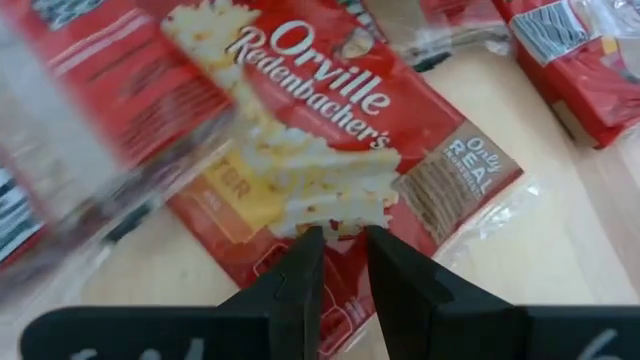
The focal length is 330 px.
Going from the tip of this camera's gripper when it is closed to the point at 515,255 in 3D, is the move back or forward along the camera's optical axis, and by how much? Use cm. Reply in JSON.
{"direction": "forward", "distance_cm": 2.6}

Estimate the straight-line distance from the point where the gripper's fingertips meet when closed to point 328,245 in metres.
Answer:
0.009

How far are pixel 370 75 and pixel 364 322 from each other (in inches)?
3.67

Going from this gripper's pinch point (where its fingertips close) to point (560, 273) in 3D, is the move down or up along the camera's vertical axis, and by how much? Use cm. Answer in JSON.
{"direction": "down", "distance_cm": 2.0}

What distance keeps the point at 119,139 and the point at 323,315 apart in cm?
9.4

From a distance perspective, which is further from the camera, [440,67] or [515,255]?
[440,67]

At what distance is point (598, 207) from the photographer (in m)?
0.149

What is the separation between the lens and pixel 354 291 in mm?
109

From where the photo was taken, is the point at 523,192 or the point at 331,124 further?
the point at 523,192

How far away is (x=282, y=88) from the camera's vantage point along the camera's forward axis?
0.129 meters

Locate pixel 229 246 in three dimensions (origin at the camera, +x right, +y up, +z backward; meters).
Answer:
(-0.031, -0.023, -0.114)

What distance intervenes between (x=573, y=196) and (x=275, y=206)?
0.138 metres

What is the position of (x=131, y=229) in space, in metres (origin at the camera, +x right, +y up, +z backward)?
(-0.066, -0.017, -0.114)

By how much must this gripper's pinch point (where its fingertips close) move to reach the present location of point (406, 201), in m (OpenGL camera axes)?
(0.022, 0.011, -0.008)

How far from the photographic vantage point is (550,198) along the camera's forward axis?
0.481ft

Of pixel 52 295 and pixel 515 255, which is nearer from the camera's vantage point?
pixel 52 295

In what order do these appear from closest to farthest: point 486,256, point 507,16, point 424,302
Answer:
point 424,302 < point 486,256 < point 507,16

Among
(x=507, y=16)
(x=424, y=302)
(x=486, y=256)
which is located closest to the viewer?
(x=424, y=302)

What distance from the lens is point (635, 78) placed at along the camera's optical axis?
0.466 feet

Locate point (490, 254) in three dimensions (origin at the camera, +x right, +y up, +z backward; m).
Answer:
(0.072, -0.030, -0.133)

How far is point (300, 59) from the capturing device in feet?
0.433

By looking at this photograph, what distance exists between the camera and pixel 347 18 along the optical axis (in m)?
0.138

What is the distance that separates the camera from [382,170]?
4.73 inches

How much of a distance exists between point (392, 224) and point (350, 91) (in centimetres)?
5.4

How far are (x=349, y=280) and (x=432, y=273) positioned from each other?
4.4 cm

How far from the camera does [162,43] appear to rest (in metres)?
0.129
